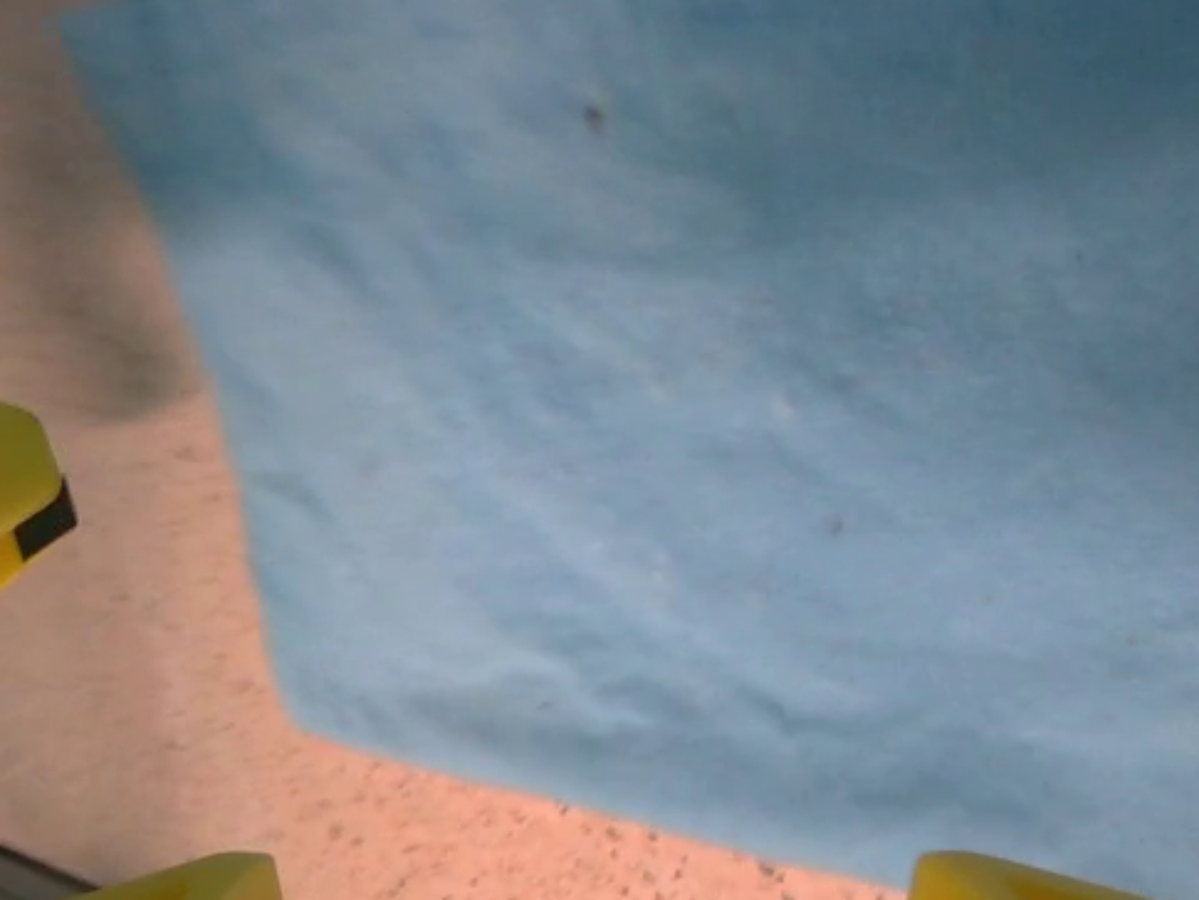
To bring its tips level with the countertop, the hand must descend 96 millimeters.
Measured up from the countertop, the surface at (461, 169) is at 0 millimeters.
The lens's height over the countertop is 156 millimeters.
